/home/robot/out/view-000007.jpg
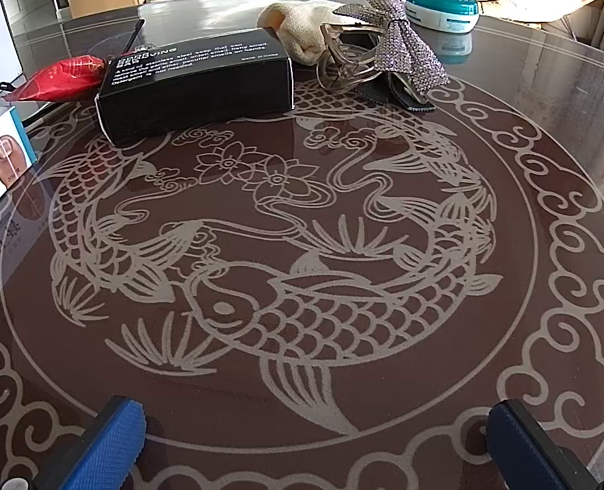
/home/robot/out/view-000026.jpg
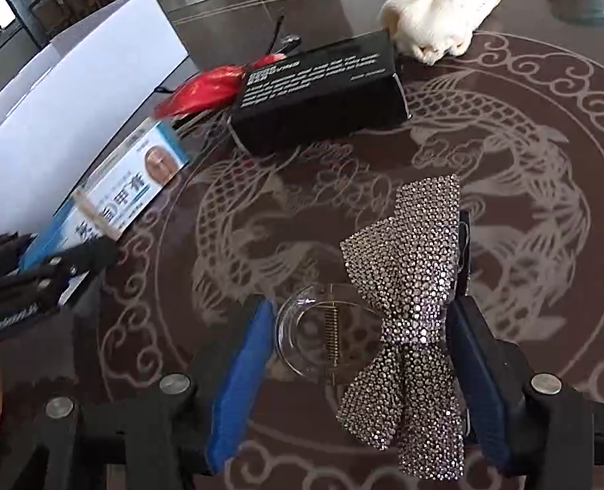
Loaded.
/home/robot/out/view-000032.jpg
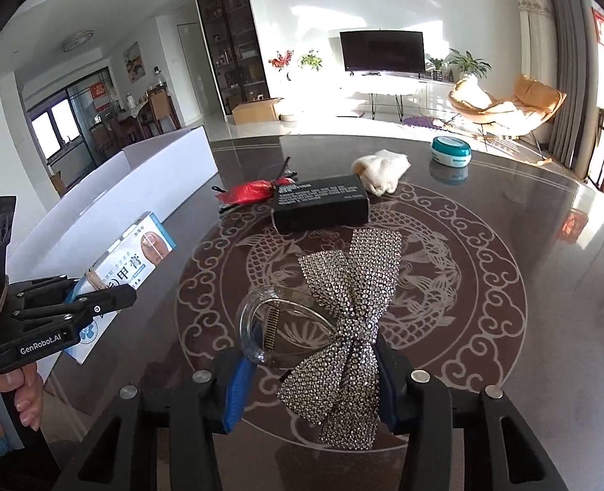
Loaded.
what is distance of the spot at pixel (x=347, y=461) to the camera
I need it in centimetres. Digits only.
11.6
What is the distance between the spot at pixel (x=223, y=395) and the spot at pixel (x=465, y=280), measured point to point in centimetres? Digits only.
21.8
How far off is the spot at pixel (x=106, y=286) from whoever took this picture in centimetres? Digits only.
16.0
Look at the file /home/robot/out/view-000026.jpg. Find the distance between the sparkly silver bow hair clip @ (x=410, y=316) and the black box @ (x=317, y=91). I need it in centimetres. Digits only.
14.9
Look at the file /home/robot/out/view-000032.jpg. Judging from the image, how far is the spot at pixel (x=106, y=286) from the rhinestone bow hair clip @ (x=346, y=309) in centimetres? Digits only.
18.4
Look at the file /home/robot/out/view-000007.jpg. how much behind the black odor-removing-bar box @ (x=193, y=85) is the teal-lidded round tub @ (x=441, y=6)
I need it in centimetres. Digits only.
11.6
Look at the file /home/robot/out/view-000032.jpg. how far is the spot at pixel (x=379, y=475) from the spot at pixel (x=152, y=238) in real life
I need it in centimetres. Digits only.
24.6
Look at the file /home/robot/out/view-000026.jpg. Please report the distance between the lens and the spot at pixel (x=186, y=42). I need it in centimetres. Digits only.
47.7
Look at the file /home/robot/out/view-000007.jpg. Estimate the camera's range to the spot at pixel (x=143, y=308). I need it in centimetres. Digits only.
13.6
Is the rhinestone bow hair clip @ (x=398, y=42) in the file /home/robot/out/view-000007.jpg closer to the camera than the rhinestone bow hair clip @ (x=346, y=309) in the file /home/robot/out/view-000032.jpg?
no
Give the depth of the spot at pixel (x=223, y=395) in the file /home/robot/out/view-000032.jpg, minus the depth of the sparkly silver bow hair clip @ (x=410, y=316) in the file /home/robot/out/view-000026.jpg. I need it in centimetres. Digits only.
-3.7
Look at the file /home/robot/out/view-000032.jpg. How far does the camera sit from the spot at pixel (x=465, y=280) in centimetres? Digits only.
19.9
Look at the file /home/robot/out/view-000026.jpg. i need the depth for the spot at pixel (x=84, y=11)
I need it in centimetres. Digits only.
351.6
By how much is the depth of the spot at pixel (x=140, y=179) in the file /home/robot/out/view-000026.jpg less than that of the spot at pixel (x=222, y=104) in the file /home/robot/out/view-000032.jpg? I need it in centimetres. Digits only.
287.2
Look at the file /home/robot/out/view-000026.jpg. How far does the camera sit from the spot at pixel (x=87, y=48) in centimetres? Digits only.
32.6
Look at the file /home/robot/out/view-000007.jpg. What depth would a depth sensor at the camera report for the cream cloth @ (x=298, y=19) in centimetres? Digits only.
22.0
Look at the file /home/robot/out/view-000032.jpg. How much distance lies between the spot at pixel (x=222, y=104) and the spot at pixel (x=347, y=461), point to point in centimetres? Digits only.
388.2
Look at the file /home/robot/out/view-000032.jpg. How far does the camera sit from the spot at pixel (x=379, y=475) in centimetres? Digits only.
10.4
